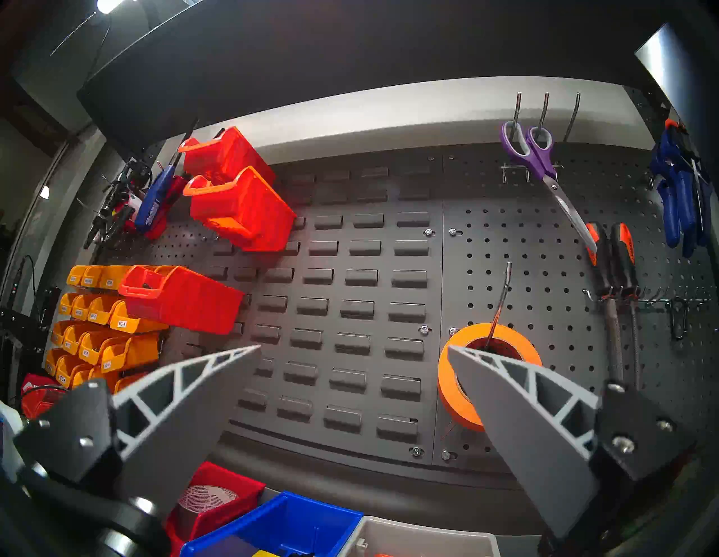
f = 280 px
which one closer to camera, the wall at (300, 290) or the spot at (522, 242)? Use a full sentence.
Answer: Between the wall at (300, 290) and the spot at (522, 242), the one more in the foreground is the spot at (522, 242).
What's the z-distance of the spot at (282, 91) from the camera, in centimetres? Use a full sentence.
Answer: From the lens, the spot at (282, 91) is about 59.6 centimetres away.
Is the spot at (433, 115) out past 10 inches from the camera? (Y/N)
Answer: Y
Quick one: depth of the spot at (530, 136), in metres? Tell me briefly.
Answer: The spot at (530, 136) is at a depth of 0.327 metres.
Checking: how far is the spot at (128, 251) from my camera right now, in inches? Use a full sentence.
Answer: From the viewpoint of this photo, the spot at (128, 251) is 25.2 inches away.
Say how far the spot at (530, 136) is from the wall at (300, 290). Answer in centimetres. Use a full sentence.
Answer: As the crow flies, the spot at (530, 136) to the wall at (300, 290) is 40.2 centimetres.
